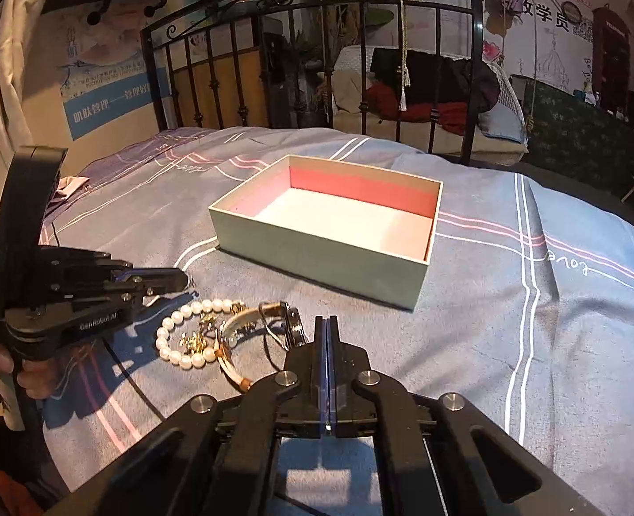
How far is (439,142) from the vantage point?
1.119 m

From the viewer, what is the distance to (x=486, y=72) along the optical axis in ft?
3.625

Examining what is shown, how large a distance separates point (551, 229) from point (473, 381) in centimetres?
25.9

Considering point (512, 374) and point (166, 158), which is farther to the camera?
point (166, 158)

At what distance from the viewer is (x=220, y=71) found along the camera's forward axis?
0.791m

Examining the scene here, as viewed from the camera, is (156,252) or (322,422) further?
(156,252)

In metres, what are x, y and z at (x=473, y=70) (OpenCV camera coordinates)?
(0.457, -0.547, 0.558)

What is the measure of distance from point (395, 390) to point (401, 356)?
100 mm

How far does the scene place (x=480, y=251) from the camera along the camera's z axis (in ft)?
0.803

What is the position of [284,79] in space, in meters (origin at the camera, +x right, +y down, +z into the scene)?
(-0.189, -1.011, 1.309)

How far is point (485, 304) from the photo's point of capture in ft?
0.620

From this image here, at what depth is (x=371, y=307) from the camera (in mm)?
205

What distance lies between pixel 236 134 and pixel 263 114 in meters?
0.386

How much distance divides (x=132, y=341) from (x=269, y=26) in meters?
1.470

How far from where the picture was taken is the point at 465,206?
30.9 cm

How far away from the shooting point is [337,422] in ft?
0.216

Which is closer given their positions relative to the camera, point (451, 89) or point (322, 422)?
point (322, 422)

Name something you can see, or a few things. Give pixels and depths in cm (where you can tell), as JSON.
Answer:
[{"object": "box", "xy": [324, 251], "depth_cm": 20.3}, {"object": "watch", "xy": [279, 317]}, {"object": "pearl bracelet", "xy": [178, 317]}]
